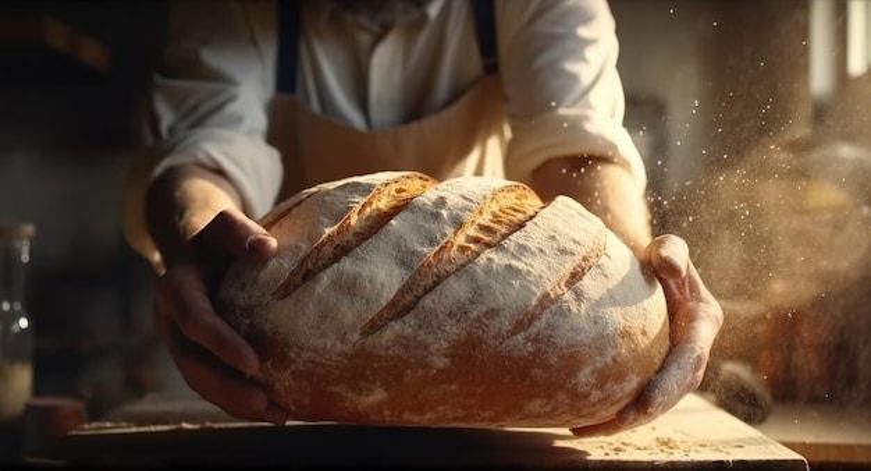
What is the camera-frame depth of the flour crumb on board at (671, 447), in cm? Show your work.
Edges: (598, 446), (744, 446)
Real span parallel to the image plane ≈ 10.5 cm
Apparent span = 744 − 598 = 146 px
Focal length ≈ 980 px
Distance from the camera = focal length × real span / apparent span = 980 × 10.5 / 146 = 70.5 cm
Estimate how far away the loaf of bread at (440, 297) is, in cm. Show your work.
Edges: (215, 297), (665, 300)
Real span parallel to the image plane ≈ 30.3 cm
Apparent span = √((665 − 215)² + (300 − 297)²) = 450 px
Distance from the camera = focal length × real span / apparent span = 980 × 30.3 / 450 = 66.0 cm
